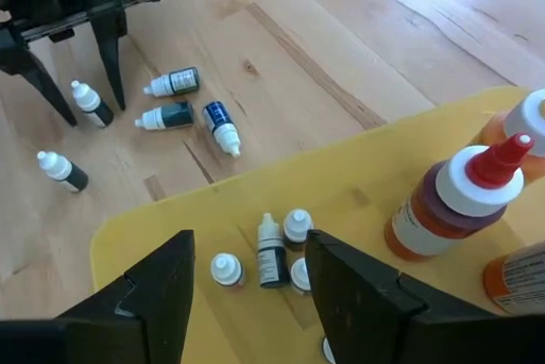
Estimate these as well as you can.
I'm trying to aim at the cap seen at x=492, y=166 — tell me the sideways and up/down shift. Measure in inches. Use signs: + is right and up.
[3.6, 0.7]
Is the gripper more to the left than the small bottle seen at x=62, y=170 is? Write 1 for yes and 0 for no.
0
Would the gripper still be short of the small bottle seen at x=62, y=170 after advancing 9 inches in the direction it points? Write 1 for yes and 0 for no.
0
What's the camera depth reading for the cap seen at x=492, y=166? Measure in inches.
5.1
